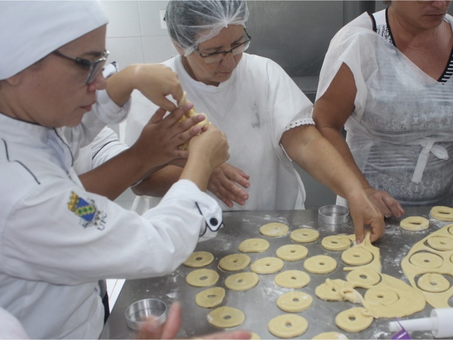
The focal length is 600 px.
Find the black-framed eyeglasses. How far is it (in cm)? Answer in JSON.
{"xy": [88, 63], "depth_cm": 112.3}
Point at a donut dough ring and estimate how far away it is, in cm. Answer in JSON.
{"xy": [294, 302], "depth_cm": 138.0}
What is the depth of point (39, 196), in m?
1.081
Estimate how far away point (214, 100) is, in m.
1.831
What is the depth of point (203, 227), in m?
1.286
